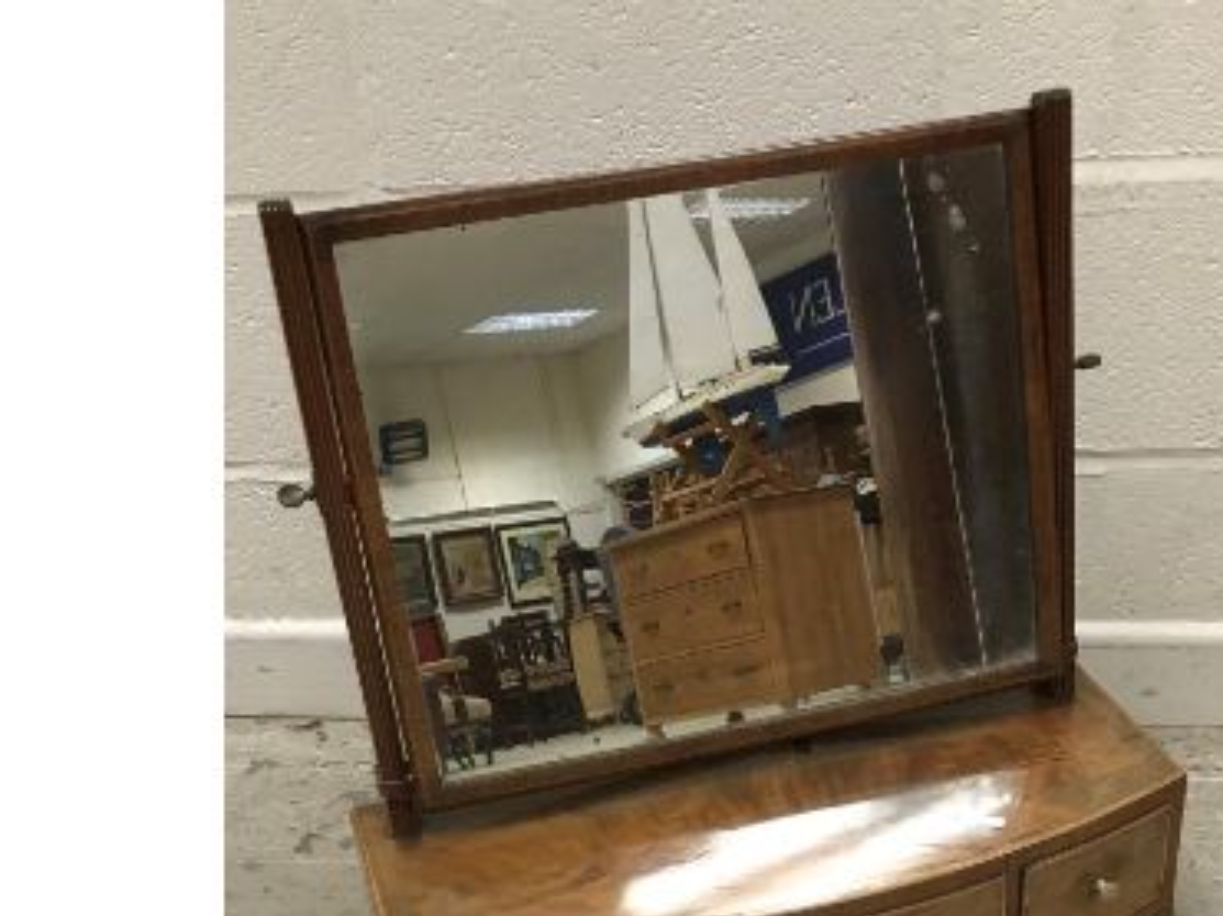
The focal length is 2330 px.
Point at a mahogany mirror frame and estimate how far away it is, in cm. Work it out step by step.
Location: (367, 518)
Endpoints: (328, 532), (1066, 321)
Size in the image = √((1066 − 328)² + (532 − 321)²) = 768 px
Real size ≈ 49.7 cm
Depth = focal length × real size / size in the image = 2330 × 49.7 / 768 = 150.8 cm
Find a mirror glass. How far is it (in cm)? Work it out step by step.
Location: (700, 456)
Endpoints: (390, 535), (1016, 370)
Size in the image = √((1016 − 390)² + (535 − 370)²) = 647 px
Real size ≈ 42.5 cm
Depth = focal length × real size / size in the image = 2330 × 42.5 / 647 = 153.1 cm
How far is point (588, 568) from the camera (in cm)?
152.6
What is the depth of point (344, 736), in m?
1.980
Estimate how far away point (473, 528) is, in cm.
149.3
